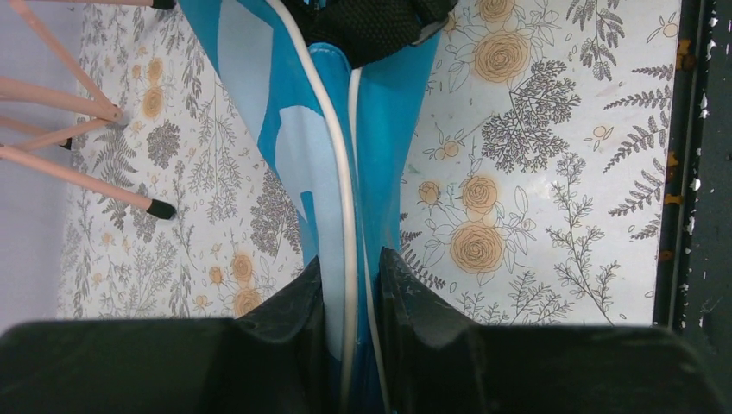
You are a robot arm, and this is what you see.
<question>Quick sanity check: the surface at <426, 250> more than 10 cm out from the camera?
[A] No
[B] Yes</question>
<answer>[B] Yes</answer>
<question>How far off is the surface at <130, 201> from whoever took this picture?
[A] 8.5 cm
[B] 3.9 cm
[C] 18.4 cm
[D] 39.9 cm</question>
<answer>[D] 39.9 cm</answer>
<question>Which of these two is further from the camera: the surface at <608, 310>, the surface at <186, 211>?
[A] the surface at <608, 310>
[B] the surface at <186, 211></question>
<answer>[B] the surface at <186, 211></answer>
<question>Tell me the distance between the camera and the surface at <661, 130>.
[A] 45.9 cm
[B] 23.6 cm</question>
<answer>[B] 23.6 cm</answer>
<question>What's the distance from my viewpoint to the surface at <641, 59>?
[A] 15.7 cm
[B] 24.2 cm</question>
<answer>[B] 24.2 cm</answer>
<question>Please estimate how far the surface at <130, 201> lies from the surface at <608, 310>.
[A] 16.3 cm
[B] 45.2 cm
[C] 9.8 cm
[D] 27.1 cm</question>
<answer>[B] 45.2 cm</answer>
